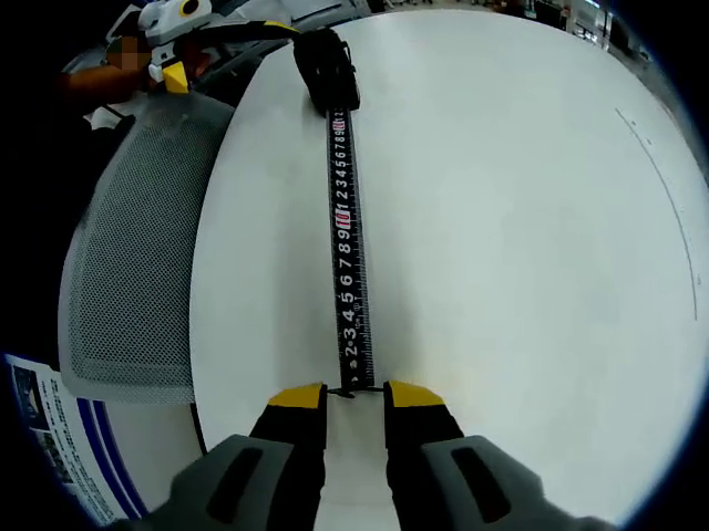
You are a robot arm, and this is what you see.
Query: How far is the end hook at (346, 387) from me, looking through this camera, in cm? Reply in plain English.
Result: Looking through the camera, the end hook at (346, 387) is about 11.6cm away.
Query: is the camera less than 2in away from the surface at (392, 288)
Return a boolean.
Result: False
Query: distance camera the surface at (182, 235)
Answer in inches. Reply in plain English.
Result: The surface at (182, 235) is at a depth of 8.7in.
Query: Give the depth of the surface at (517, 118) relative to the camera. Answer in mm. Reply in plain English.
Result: The surface at (517, 118) is at a depth of 138mm.
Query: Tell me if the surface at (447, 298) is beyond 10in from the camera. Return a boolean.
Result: False
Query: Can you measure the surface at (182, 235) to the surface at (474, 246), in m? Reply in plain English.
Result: The surface at (182, 235) and the surface at (474, 246) are 0.300m apart.
